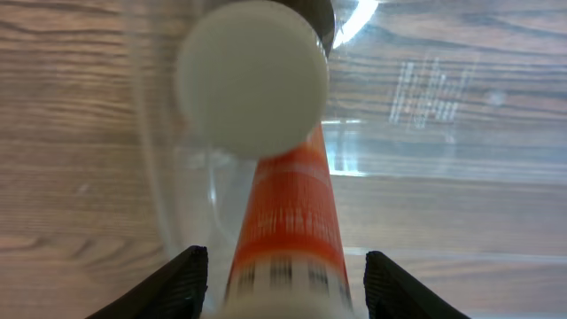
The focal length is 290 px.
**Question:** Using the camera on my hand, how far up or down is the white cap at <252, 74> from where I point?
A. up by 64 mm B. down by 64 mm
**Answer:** A

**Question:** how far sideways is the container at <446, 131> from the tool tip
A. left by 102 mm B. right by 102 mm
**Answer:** B

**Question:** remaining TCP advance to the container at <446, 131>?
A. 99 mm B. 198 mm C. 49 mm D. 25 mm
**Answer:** A

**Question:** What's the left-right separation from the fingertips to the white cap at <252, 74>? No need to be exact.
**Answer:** Left by 4 mm

